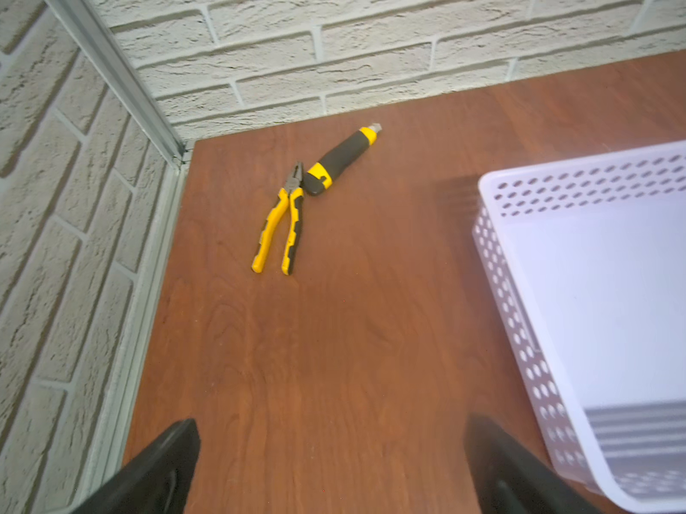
The distance between the camera and the spot at (308, 113) comes out to 20.5 in.
The distance between the camera and the spot at (377, 210) comes out to 15.5 in.
The distance between the camera and the spot at (84, 264) comes out to 13.6 in.
The distance between the camera and the spot at (109, 109) comes out to 16.1 in.
The distance between the camera and the spot at (660, 356) comes out to 10.8 in.
The distance between the camera and the spot at (503, 450) comes out to 2.9 in.
